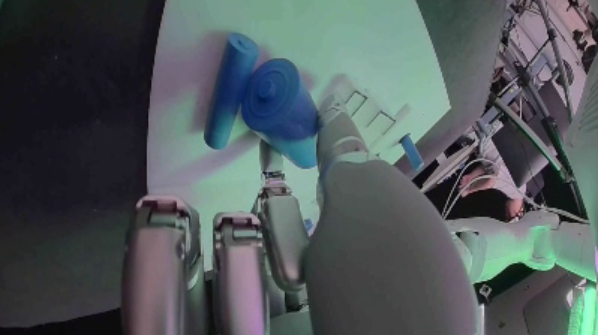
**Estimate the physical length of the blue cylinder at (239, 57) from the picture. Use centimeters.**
around 5.0 cm

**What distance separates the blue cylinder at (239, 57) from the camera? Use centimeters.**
around 7.2 cm

